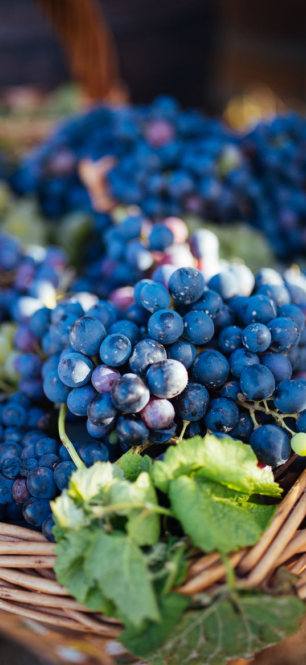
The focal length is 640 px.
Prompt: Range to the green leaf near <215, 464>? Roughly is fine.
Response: Roughly 0.21m from the viewpoint.

